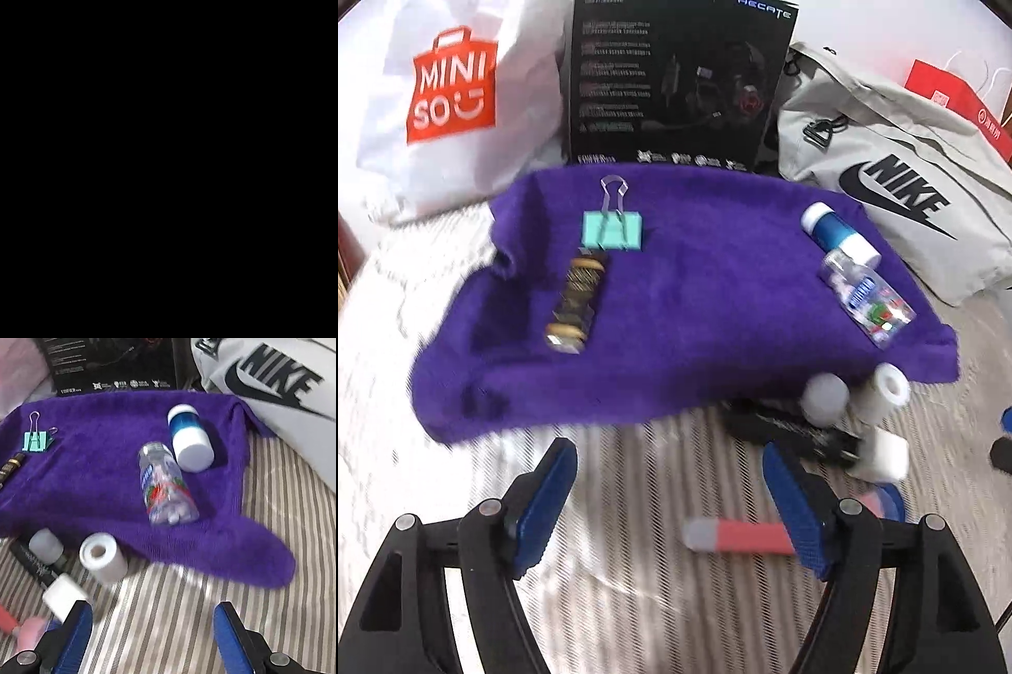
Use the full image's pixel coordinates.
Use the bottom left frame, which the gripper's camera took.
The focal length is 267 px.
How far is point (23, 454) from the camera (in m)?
0.304
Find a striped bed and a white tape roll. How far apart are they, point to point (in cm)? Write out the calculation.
Striped bed: at (321, 591), depth ~ 17.5 cm
White tape roll: at (104, 557), depth ~ 18.5 cm
Offset in the image plane ~ 16.8 cm
Depth offset = 18.5 - 17.5 = 1.0 cm
Distance = sqrt(offset in the image plane**2 + depth offset**2) = sqrt(16.8**2 + 1.0**2) = 16.8 cm
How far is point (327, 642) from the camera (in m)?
0.153
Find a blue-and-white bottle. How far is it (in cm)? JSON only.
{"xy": [188, 435], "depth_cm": 23.2}
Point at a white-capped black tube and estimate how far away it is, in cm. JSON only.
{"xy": [44, 560], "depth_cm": 20.4}
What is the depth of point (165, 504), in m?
0.199
